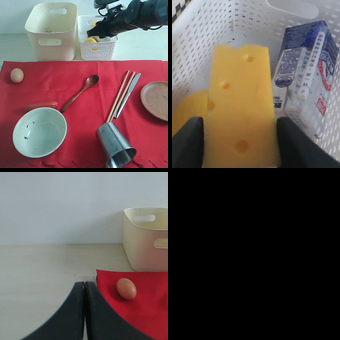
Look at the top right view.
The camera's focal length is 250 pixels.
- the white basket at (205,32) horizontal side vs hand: Left
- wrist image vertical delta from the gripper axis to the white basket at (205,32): Up 2.1 centimeters
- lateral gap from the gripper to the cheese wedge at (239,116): Left 0.1 centimeters
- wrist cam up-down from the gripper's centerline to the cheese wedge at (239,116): Up 1.4 centimeters
